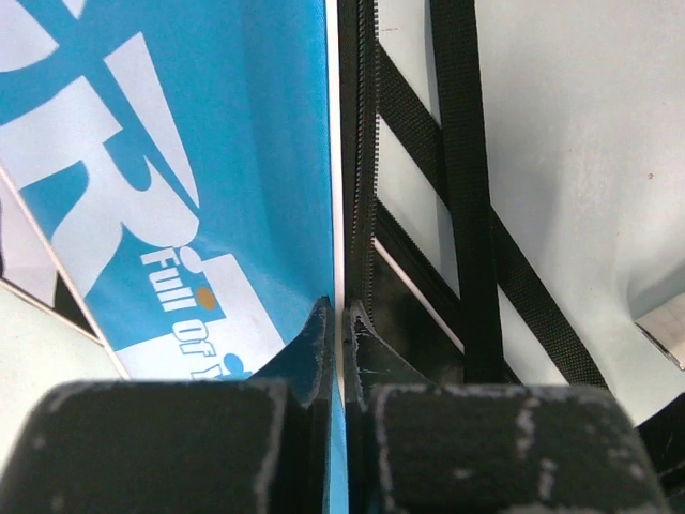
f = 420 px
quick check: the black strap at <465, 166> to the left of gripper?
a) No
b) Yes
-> a
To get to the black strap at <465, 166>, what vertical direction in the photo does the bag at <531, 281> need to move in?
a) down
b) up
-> b
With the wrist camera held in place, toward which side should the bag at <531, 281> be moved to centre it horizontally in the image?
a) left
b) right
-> a
